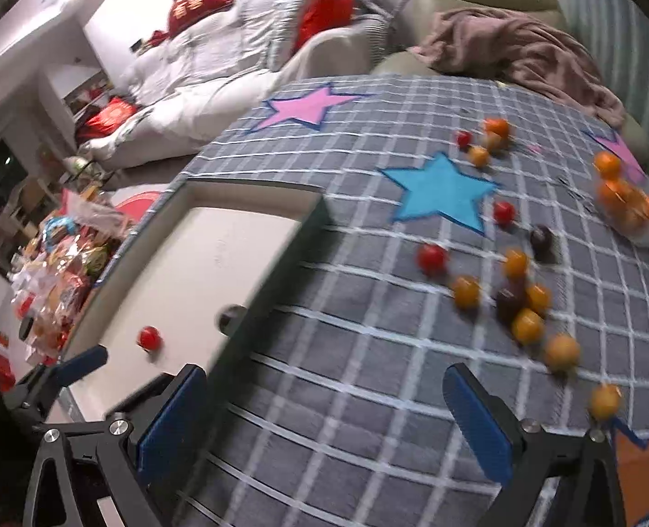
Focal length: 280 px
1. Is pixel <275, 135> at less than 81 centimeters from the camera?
yes
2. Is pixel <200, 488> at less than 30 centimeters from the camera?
yes
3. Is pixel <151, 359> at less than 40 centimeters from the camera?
yes
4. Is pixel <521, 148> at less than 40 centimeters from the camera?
yes
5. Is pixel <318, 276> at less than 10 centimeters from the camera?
no
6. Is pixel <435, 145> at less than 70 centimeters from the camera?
yes
